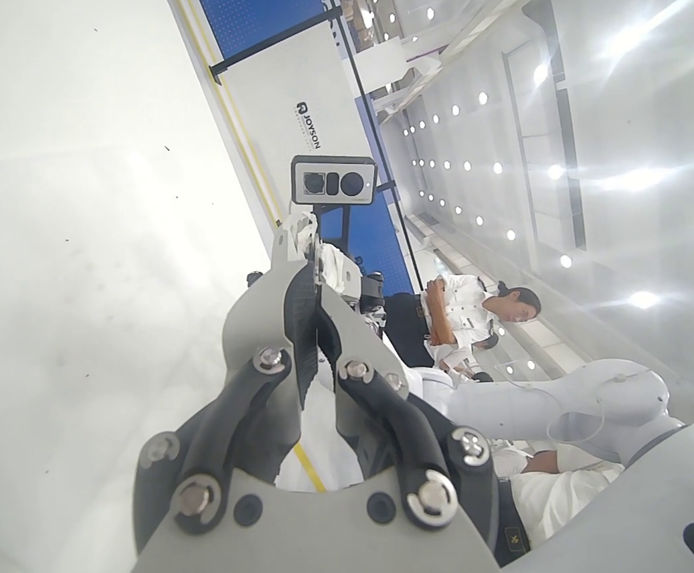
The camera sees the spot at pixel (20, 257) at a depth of 17.8 cm.
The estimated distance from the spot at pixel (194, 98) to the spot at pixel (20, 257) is 45.9 cm.
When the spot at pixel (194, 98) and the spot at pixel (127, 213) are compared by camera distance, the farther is the spot at pixel (194, 98).
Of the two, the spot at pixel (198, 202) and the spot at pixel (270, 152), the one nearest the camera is the spot at pixel (198, 202).
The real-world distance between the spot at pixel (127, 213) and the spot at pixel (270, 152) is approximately 288.4 cm.
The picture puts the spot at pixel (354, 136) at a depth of 278.3 cm.
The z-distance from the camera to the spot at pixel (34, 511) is 14.7 cm.
